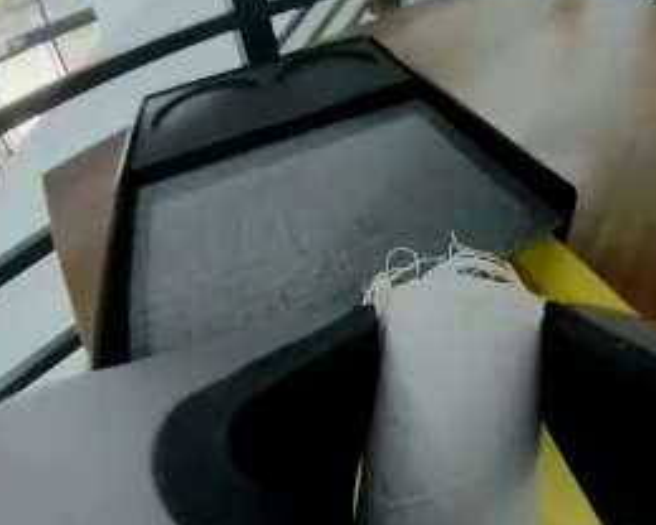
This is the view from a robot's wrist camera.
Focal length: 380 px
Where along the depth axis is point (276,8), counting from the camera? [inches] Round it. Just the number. 21
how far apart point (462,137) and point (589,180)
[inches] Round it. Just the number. 4
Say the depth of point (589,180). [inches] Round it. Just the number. 9
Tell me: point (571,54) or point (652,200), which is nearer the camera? point (652,200)
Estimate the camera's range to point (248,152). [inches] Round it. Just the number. 8
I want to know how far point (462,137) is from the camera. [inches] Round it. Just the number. 7
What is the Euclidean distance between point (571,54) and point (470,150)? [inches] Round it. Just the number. 13
